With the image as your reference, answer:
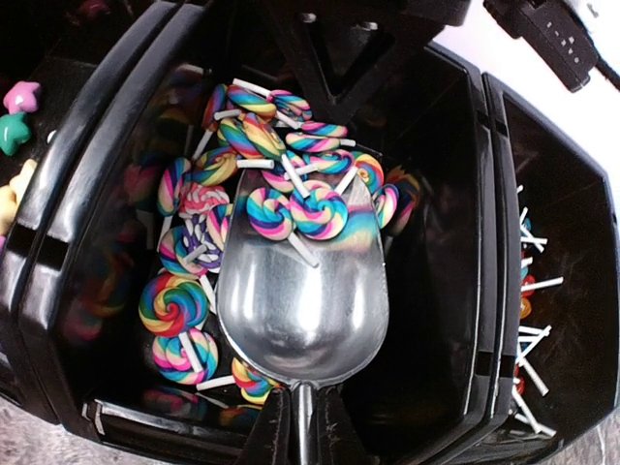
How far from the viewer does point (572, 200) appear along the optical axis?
0.539 feet

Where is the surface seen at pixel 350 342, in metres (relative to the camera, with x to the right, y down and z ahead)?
(0.017, 0.037, 0.108)

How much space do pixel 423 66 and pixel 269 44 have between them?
6.9 centimetres

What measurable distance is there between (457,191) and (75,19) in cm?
20.3

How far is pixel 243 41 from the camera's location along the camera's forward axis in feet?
0.431

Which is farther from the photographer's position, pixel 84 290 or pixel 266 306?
pixel 266 306

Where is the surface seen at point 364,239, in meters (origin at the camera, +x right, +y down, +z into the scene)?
(0.025, 0.003, 0.130)

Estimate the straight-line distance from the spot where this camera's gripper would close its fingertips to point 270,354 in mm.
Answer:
18

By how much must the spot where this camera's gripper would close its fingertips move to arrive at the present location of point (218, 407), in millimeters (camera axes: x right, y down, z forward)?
(-30, 11, 12)

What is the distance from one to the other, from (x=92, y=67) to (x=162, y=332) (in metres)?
0.154

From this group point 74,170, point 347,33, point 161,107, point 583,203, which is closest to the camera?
point 74,170

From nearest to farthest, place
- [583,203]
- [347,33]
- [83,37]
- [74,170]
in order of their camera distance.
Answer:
[74,170]
[347,33]
[83,37]
[583,203]

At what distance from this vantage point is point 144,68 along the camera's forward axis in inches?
2.97

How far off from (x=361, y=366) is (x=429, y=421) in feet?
0.095

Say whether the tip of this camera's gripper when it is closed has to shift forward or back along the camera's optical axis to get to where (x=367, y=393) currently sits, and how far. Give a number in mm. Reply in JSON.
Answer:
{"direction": "forward", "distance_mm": 27}

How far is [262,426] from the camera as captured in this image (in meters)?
0.070

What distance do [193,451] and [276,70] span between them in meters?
0.159

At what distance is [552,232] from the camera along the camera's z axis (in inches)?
7.03

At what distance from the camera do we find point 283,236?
0.409 ft

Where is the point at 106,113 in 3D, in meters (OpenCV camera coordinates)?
(-0.048, -0.030, 0.069)

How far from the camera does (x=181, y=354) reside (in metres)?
0.117

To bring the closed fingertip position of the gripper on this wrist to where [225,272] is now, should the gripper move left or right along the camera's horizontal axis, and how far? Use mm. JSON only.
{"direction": "left", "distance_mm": 27}

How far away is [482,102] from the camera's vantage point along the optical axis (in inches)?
4.52

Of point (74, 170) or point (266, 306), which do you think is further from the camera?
point (266, 306)

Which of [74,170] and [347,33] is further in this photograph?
[347,33]

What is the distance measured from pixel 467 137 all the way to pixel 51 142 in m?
0.133

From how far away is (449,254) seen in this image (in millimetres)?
104
